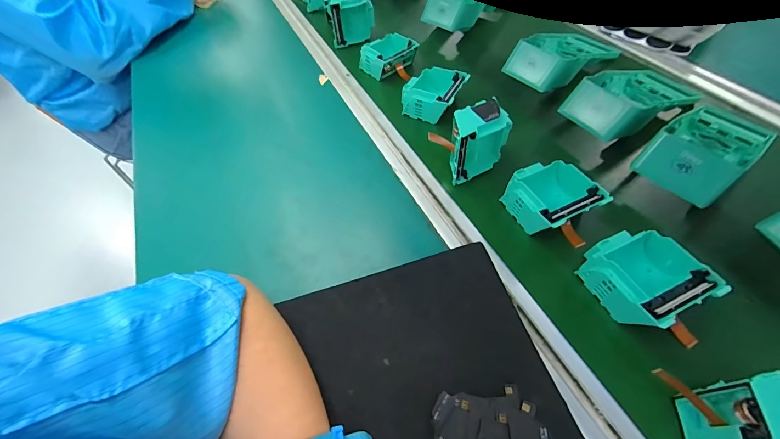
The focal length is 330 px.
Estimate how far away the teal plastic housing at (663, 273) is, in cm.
28.9
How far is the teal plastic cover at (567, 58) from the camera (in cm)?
49.5
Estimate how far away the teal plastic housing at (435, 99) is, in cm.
47.2
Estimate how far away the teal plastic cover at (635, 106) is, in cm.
42.8
